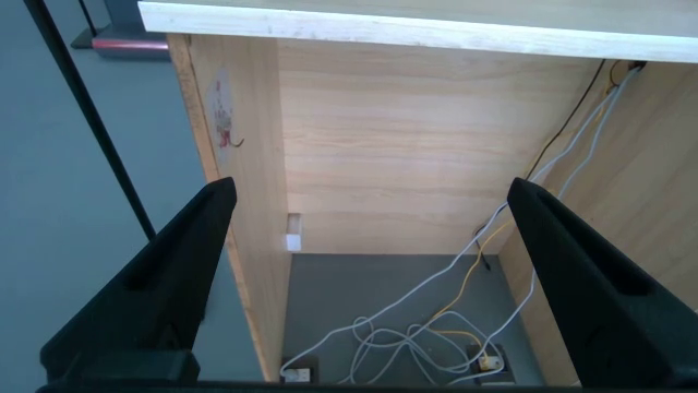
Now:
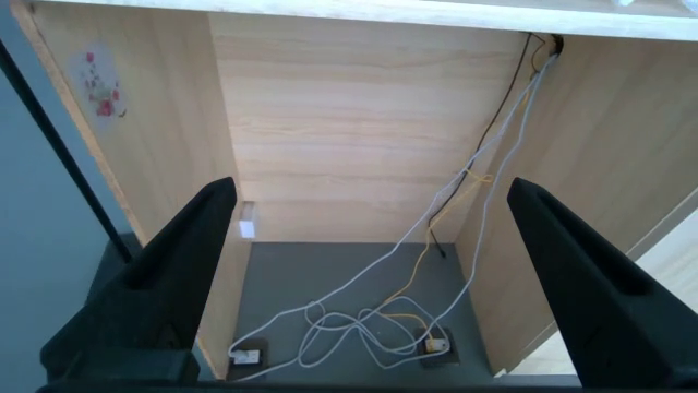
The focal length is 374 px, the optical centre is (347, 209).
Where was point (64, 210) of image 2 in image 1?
[95, 220]
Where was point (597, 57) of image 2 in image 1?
[697, 71]
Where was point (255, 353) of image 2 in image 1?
[306, 371]
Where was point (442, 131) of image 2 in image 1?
[502, 144]
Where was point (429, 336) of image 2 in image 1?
[483, 354]
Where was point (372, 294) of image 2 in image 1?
[420, 309]
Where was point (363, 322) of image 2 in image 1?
[413, 339]
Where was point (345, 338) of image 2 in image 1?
[396, 356]
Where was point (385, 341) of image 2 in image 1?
[438, 359]
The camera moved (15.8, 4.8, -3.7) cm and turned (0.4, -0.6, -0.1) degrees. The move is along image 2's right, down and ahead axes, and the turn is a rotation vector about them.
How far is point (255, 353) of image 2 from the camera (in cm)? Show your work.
In image 1: (306, 371)
Lens distortion: small
Without the rotation = (306, 371) rotated by (-0.4, 0.6, 0.1) degrees = (310, 374)
Parallax in x = 310 - 255 = 55 px
Pixels from centre = 310 - 347 = -37 px
Depth = (focal length * move right - pixels from centre * move ahead) / parallax = (374 * 15.8 - (-37) * (-3.7)) / 55 = (5909.2 - 136.9) / 55 = 5772.3 / 55 = 105.0 cm
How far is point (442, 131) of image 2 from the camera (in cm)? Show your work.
In image 1: (502, 144)
Lens distortion: small
Without the rotation = (502, 144) rotated by (-0.4, 0.6, 0.1) degrees = (507, 147)
Parallax in x = 507 - 442 = 65 px
Pixels from centre = 507 - 347 = 160 px
Depth = (focal length * move right - pixels from centre * move ahead) / parallax = (374 * 15.8 - 160 * (-3.7)) / 65 = (5909.2 - (-592)) / 65 = 6501.2 / 65 = 100.0 cm
